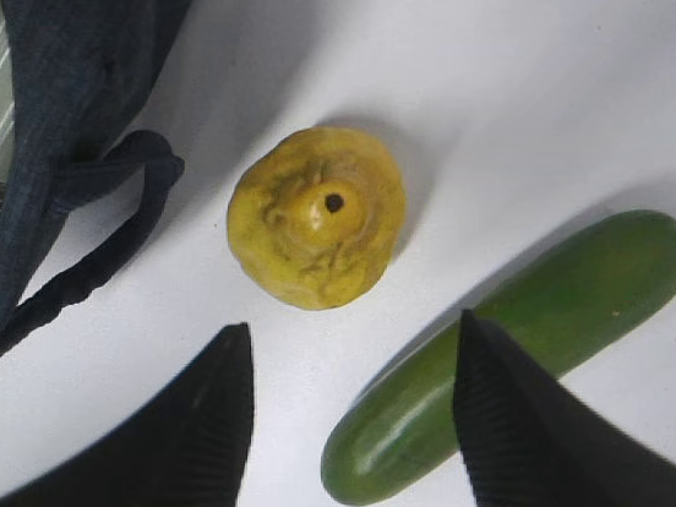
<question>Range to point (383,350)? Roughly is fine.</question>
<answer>11 in, roughly.</answer>
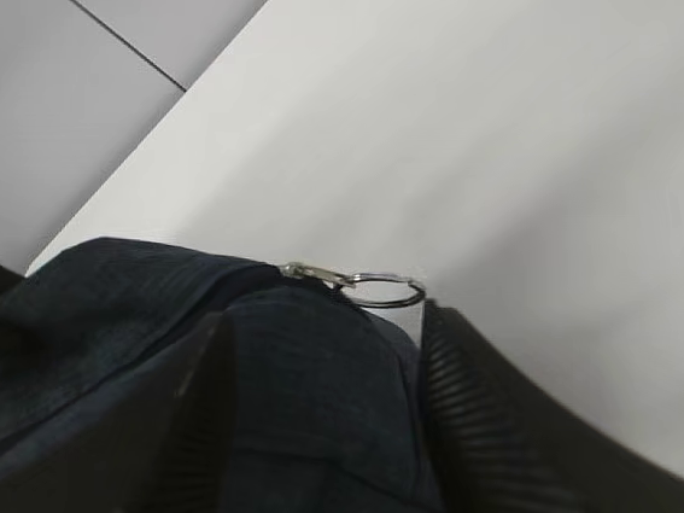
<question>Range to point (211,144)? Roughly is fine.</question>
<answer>24 in, roughly.</answer>
